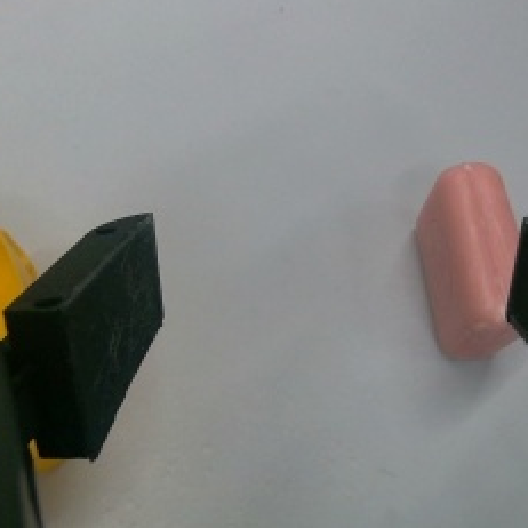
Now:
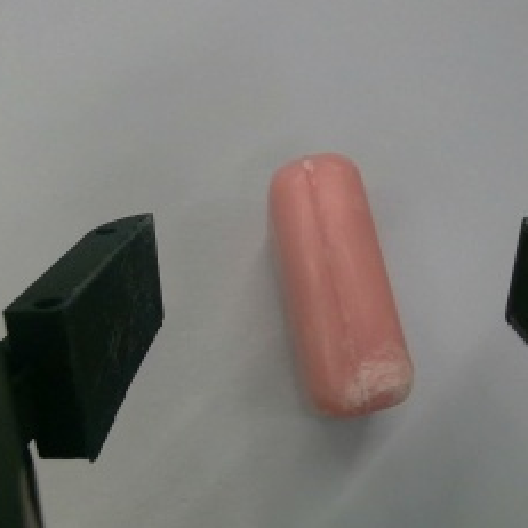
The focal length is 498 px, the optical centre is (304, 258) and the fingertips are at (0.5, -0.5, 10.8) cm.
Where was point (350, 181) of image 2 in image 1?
[496, 181]
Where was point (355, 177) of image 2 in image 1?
[498, 179]
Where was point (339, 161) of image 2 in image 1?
[487, 167]
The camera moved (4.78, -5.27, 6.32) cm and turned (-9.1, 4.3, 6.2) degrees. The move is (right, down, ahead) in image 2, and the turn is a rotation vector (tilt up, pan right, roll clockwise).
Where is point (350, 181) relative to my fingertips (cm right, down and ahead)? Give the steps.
In image 1: (496, 181)
Lens distortion: small
Corrected for the turn = (496, 181) rotated by (9.1, -4.3, -6.2) degrees = (447, 81)
Parallax in y = 81 - 181 = -100 px
Pixels from centre = 81 - 258 = -177 px
Depth = (focal length × move down - pixels from centre × move ahead) / parallax = (498 × (-5.27) - (-177) × 6.32) / (-100) = (-2624.46 - (-1118.64)) / (-100) = -1505.82 / (-100) = 15.1 cm
Right of the camera = (x - centre x) × depth / focal length = (350 - 304) × 15.1 / 498 = 1.4 cm
Down from the camera = (y - centre y) × depth / focal length = (181 - 258) × 15.1 / 498 = -2.3 cm
From the fingertips = (right, down, depth) - fingertips = (1.4, -2.3, 15.1) - (0.5, -0.5, 10.8) = (0.9, -1.8, 4.3) cm
Would the fingertips close on that exact spot? no
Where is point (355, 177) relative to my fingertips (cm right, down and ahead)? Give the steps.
In image 1: (498, 179)
Lens distortion: small
Corrected for the turn = (498, 179) rotated by (9.1, -4.3, -6.2) degrees = (449, 79)
Parallax in y = 79 - 177 = -98 px
Pixels from centre = 79 - 258 = -179 px
Depth = (focal length × move down - pixels from centre × move ahead) / parallax = (498 × (-5.27) - (-179) × 6.32) / (-98) = (-2624.46 - (-1131.28)) / (-98) = -1493.18 / (-98) = 15.2 cm
Right of the camera = (x - centre x) × depth / focal length = (355 - 304) × 15.2 / 498 = 1.6 cm
Down from the camera = (y - centre y) × depth / focal length = (177 - 258) × 15.2 / 498 = -2.5 cm
From the fingertips = (right, down, depth) - fingertips = (1.6, -2.5, 15.2) - (0.5, -0.5, 10.8) = (1.1, -2.0, 4.4) cm
Would the fingertips close on that exact spot? no
